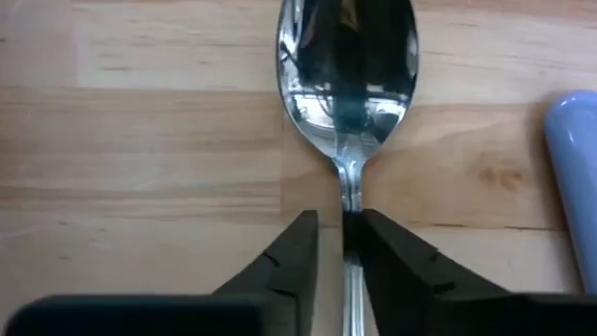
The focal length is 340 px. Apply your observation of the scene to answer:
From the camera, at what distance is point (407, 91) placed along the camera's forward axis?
0.301 ft

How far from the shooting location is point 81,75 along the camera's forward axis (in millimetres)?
112

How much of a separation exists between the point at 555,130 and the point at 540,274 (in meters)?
0.045

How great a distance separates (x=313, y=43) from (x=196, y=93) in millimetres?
42

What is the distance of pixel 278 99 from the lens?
0.344ft

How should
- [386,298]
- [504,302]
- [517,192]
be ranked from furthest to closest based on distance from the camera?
1. [517,192]
2. [386,298]
3. [504,302]

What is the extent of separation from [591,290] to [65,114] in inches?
6.98

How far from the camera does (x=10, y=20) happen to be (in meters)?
0.112

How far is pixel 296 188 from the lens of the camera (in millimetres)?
109

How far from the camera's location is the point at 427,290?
0.190ft

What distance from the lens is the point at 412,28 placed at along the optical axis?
9.0 centimetres

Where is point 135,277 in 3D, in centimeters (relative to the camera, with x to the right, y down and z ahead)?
(-5.8, 3.9, 12.2)

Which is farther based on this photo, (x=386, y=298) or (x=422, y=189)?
(x=422, y=189)

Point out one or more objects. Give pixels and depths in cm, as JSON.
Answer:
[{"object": "pale blue handle", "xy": [590, 198], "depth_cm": 9.3}]

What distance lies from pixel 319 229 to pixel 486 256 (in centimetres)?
5.3

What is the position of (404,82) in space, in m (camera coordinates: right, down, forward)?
(0.029, -0.023, 0.091)

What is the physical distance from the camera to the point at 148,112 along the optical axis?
0.366 feet
